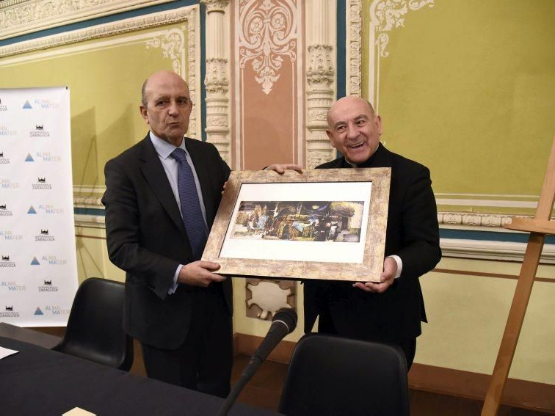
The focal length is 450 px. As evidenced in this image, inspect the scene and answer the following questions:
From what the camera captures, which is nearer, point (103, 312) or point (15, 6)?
point (103, 312)

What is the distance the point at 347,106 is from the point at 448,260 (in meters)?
1.66

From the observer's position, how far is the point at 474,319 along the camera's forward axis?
2834 mm

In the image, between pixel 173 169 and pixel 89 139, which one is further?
pixel 89 139

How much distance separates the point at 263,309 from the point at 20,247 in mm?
2127

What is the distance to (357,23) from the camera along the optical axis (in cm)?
298

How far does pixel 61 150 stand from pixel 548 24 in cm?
358

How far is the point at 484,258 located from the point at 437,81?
1.14 meters

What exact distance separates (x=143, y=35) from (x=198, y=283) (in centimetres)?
302

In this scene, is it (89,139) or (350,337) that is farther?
(89,139)

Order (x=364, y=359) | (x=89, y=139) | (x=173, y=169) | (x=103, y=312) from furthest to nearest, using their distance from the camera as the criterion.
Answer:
(x=89, y=139) → (x=103, y=312) → (x=173, y=169) → (x=364, y=359)

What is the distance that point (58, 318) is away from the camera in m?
3.88

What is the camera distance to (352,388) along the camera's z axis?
1432 mm

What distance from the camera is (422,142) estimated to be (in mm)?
2869

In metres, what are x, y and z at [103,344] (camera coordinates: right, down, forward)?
(-0.84, 0.66, 2.20)

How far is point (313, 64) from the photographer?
3089mm

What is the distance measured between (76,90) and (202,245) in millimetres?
3293

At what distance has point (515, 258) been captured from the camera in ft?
8.83

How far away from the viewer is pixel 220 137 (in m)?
3.47

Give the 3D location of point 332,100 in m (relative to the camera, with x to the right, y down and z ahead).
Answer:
(0.38, -0.75, 3.14)

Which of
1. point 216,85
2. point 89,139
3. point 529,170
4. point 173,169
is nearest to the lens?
point 173,169

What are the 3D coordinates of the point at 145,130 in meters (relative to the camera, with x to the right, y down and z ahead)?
(-1.14, -0.67, 3.92)

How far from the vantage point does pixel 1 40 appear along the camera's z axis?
15.6ft
